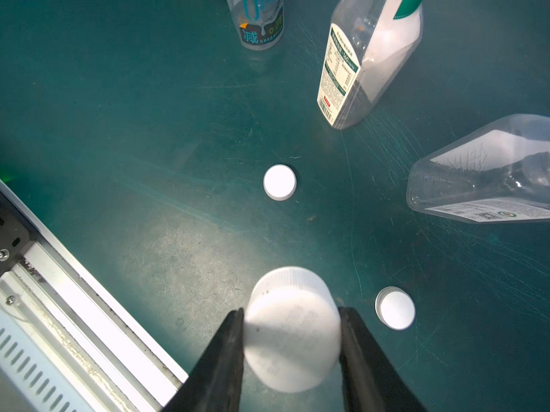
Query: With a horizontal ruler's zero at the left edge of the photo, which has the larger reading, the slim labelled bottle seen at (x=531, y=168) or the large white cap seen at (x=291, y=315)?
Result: the slim labelled bottle
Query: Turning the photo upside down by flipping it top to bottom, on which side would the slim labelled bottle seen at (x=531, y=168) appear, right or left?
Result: right
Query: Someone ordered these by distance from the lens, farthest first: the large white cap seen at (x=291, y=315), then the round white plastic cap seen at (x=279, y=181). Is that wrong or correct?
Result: wrong
